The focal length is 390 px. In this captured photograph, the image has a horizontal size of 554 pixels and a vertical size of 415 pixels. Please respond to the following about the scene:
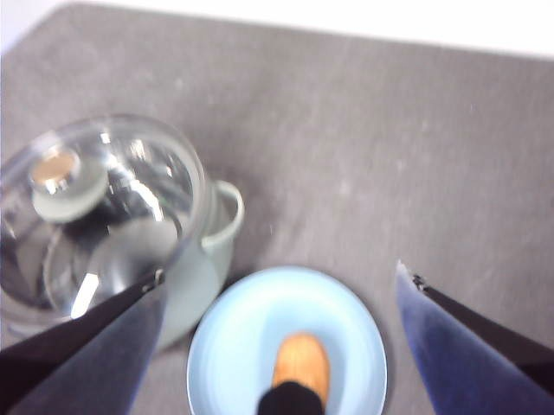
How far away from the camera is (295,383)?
1.047 feet

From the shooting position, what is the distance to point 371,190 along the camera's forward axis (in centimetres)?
52.2

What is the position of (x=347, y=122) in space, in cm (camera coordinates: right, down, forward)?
(9.7, -12.9, 59.6)

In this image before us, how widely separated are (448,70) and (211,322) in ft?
1.743

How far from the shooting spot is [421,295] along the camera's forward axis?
0.310 feet

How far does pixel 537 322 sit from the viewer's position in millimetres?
408

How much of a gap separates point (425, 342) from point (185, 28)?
82.4cm

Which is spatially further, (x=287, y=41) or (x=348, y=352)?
(x=287, y=41)

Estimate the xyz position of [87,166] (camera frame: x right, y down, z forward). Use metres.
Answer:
(-0.176, -0.036, 0.352)

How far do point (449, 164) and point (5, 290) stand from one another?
0.530 meters

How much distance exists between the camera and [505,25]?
61.5 cm

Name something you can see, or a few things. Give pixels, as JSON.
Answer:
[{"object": "lid", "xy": [104, 199]}, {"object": "plate", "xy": [250, 346]}, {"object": "potato", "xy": [303, 363]}]

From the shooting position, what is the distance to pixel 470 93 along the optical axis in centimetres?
59.9

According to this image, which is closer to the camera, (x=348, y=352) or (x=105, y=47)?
(x=348, y=352)

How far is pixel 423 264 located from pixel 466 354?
1.331 feet

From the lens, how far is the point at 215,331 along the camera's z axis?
8.8cm

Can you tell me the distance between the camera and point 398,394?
53 mm

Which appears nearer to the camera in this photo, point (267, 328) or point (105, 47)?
point (267, 328)
